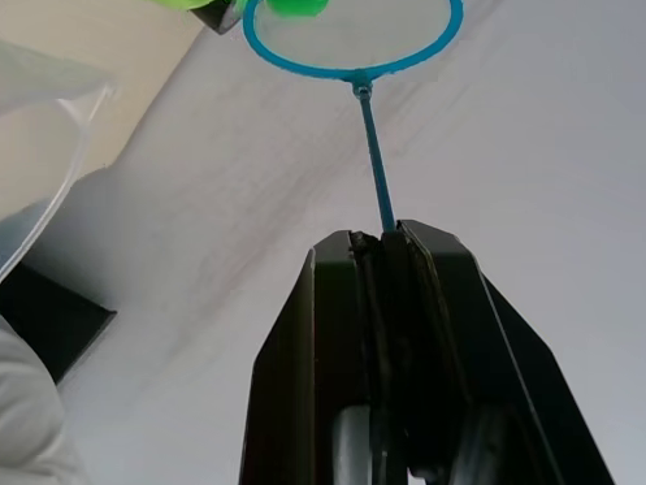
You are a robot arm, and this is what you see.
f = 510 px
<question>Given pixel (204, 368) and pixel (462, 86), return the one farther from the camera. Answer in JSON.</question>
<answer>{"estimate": "pixel (204, 368)"}</answer>
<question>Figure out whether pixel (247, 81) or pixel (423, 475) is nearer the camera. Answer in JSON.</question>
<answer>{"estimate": "pixel (423, 475)"}</answer>
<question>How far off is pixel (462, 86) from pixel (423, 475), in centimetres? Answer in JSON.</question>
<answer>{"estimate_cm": 58.8}</answer>
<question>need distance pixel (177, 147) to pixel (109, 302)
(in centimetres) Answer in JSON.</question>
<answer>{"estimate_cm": 30.0}</answer>
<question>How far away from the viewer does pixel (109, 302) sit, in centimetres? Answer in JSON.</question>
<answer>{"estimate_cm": 83.4}</answer>
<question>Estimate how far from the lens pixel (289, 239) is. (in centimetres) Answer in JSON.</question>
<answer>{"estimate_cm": 73.2}</answer>
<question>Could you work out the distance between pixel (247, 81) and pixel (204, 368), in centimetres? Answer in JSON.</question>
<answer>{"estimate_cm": 46.1}</answer>
